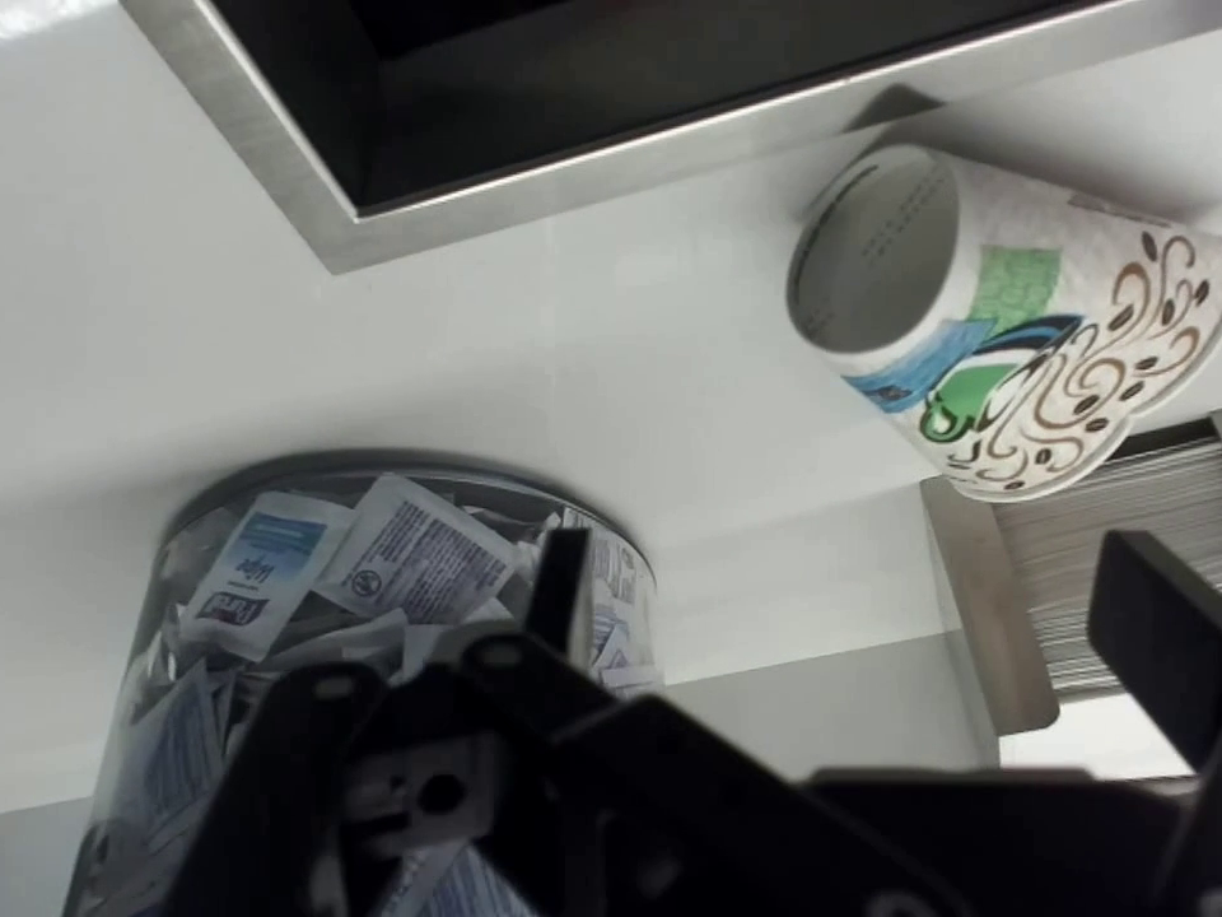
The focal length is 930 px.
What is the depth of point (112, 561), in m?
0.396
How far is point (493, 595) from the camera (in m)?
0.332
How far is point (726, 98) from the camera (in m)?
0.245
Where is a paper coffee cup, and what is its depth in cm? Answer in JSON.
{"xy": [1010, 307], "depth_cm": 23.0}
